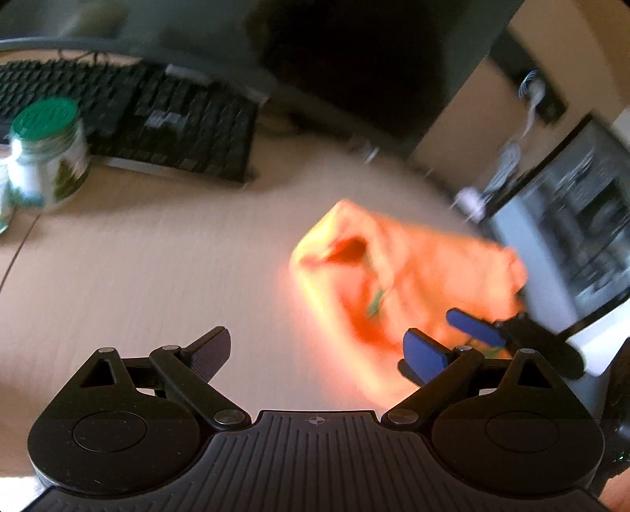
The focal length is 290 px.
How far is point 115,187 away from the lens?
0.224 meters

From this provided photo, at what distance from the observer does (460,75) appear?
0.271 metres

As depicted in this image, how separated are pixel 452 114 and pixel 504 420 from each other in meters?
0.597

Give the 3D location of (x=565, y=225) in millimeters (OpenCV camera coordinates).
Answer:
(476, -73, 408)

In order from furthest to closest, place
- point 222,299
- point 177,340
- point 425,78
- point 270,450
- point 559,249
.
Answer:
point 559,249, point 425,78, point 222,299, point 177,340, point 270,450

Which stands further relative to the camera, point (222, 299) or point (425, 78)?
point (425, 78)

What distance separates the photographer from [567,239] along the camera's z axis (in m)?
0.400

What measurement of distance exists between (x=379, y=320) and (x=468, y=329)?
84mm

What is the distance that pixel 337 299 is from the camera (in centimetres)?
25.3

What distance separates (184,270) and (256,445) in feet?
0.652

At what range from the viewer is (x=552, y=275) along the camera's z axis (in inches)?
16.46

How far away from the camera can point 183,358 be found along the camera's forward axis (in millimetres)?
94

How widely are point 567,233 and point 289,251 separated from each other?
0.513 meters

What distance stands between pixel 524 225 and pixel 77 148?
0.709 meters

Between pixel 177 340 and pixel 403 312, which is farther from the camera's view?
pixel 403 312

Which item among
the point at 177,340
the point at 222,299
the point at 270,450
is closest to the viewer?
the point at 270,450

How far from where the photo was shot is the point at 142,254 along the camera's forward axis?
0.210 m

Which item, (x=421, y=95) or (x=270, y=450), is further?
(x=421, y=95)

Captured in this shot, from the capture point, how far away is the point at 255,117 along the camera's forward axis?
0.316 meters

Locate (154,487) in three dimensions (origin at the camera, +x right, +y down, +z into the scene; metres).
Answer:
(-0.029, 0.041, 0.037)

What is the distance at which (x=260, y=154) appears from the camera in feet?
1.176

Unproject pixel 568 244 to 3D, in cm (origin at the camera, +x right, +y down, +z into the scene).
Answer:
(47.0, -3.5, 39.5)

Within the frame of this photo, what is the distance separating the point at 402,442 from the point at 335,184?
1.274 ft
